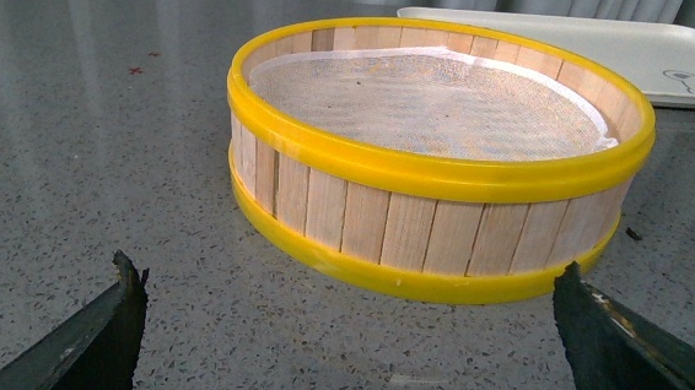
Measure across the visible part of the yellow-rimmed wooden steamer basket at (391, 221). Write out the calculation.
Actual size ≈ 17.9 cm
Edges: (232, 132), (627, 189)
Size in the image = √((627 − 232)² + (189 − 132)²) = 399 px
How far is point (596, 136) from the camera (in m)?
0.269
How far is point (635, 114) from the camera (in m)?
0.241
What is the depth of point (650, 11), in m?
0.681
